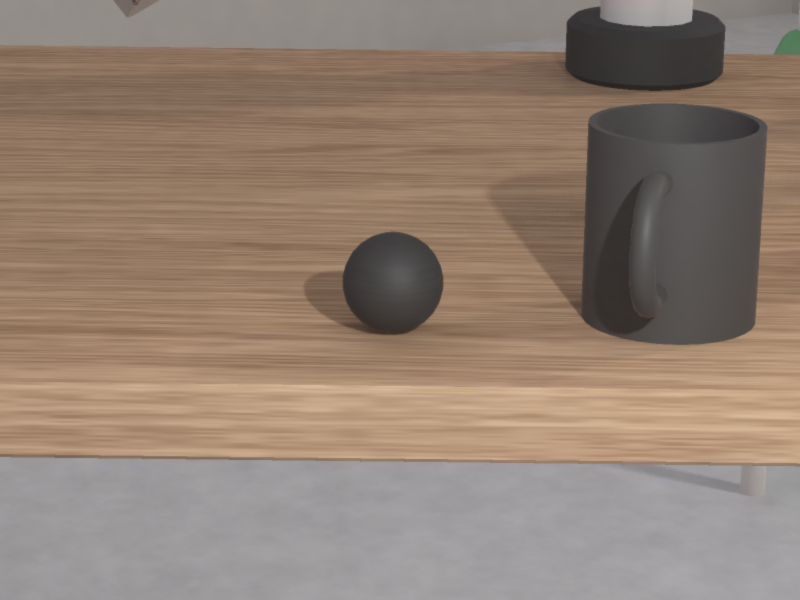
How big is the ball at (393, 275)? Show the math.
True size ≈ 3.9 cm
Endpoints: (393, 232), (393, 332)
Size in the image = 332 - 232 = 100 px
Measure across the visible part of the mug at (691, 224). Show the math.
True size ≈ 6.9 cm
Endpoints: (585, 220), (760, 228)
Size in the image = √((760 - 585)² + (228 - 220)²) = 175 px
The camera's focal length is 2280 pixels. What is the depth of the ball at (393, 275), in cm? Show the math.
Distance = focal length · true size / size in the image = 2280 · 3.9 / 100 = 88.9 cm
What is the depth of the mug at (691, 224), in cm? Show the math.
Distance = focal length · true size / size in the image = 2280 · 6.9 / 175 = 89.9 cm
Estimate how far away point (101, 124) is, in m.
1.23
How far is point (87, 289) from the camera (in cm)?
95.1
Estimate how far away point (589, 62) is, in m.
1.34
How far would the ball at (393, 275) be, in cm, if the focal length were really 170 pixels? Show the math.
Distance = focal length · true size / size in the image = 170 · 3.9 / 100 = 6.6 cm
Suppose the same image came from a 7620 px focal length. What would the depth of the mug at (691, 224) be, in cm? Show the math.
Distance = focal length · true size / size in the image = 7620 · 6.9 / 175 = 300.4 cm
